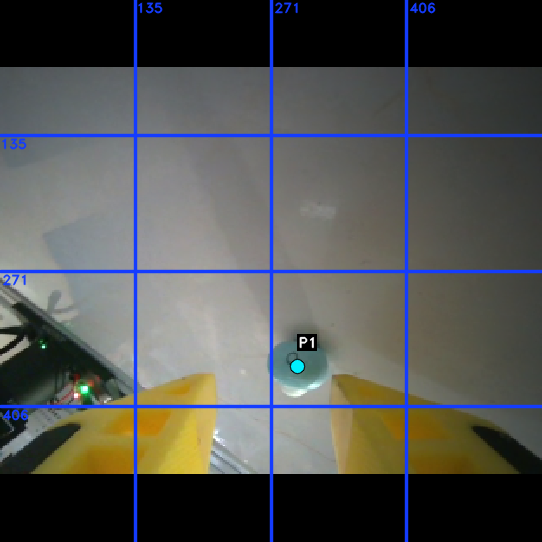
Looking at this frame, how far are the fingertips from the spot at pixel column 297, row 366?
0.6 inches
